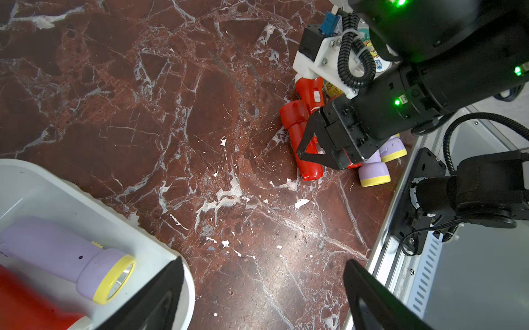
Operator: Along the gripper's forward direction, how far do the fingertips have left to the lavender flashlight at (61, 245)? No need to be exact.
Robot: 7cm
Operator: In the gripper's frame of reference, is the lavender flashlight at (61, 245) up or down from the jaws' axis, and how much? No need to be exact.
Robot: down 7cm
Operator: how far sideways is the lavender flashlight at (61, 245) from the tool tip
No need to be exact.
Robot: left 20cm
